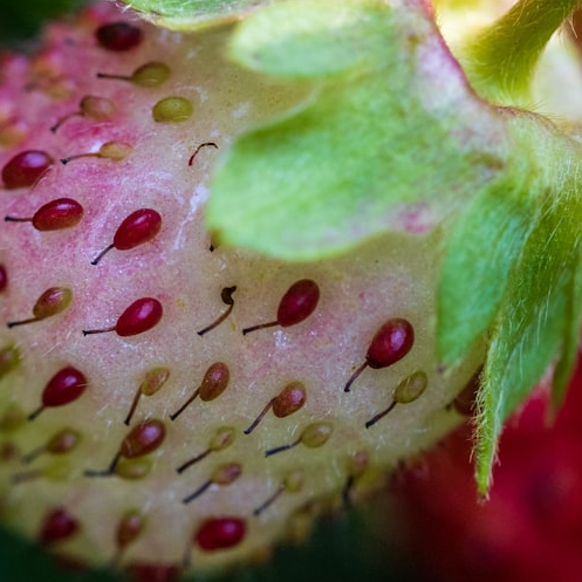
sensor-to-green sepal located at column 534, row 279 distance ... 7 centimetres
